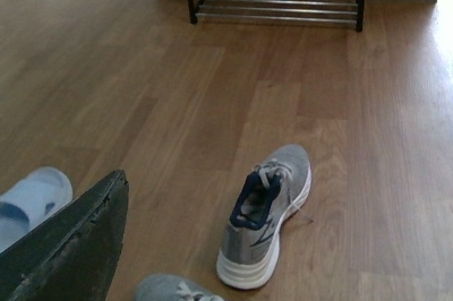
Measure longest side of the shoe at column 274, row 192. I need it in inches. Leave out the unit. -> 9.1
Give me the depth of the shoe at column 274, row 192. I need it in inches. Leave out the unit. -> 24.6
Distance of the shoe at column 274, row 192 relative to the rack at column 292, row 7? I need it in inches. Leave out the unit. -> 36.3
need width of the shoe at column 274, row 192
I need it in inches. Leave out the unit. -> 2.9
